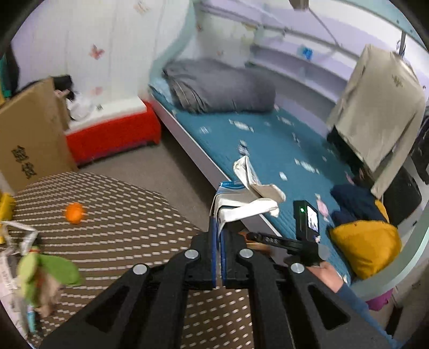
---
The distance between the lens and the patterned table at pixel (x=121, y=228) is 7 in.
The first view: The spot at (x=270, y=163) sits 32 in from the camera.
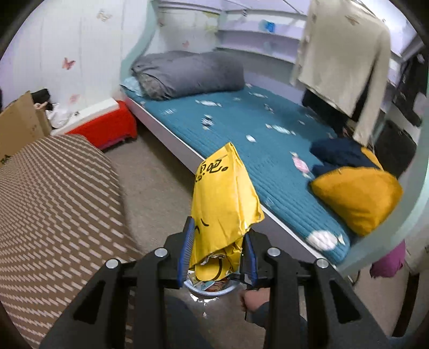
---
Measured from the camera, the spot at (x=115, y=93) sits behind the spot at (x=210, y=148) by 22 in.
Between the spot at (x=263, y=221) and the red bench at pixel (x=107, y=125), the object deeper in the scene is the red bench at pixel (x=107, y=125).
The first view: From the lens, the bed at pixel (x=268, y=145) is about 37 in away.
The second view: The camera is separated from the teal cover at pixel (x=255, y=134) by 31 in.
